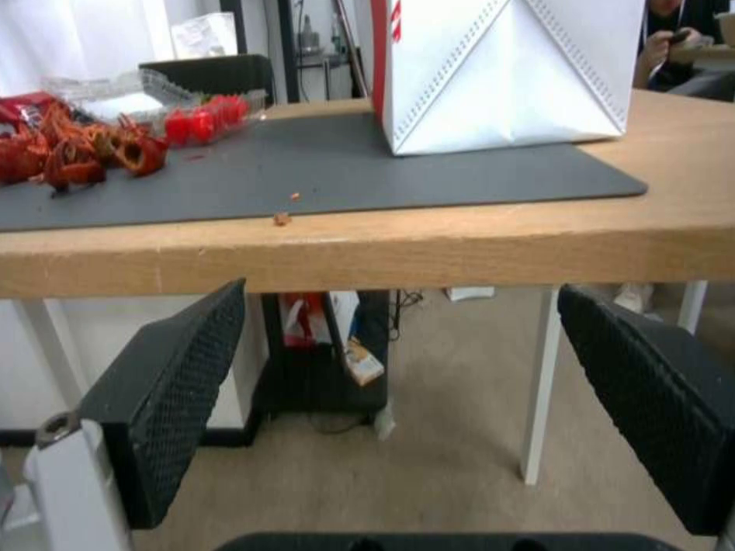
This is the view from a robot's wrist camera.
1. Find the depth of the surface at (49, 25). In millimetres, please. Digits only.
797
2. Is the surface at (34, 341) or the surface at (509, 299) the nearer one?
surface at (34, 341)
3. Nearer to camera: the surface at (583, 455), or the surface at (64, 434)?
surface at (64, 434)
